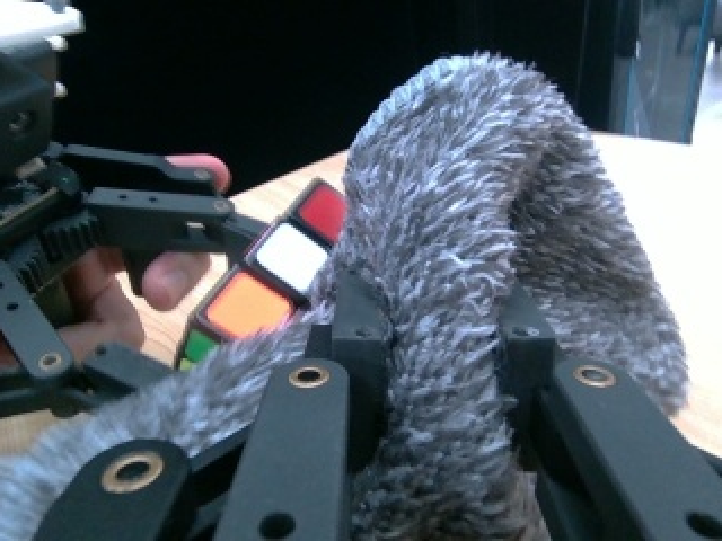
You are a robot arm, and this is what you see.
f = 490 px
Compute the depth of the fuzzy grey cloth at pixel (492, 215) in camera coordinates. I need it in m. 0.083
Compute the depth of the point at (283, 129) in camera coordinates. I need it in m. 1.187
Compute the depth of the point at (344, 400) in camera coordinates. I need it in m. 0.064
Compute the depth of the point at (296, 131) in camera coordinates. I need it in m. 1.214
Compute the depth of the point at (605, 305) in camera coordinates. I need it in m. 0.120
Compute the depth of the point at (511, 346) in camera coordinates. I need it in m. 0.073
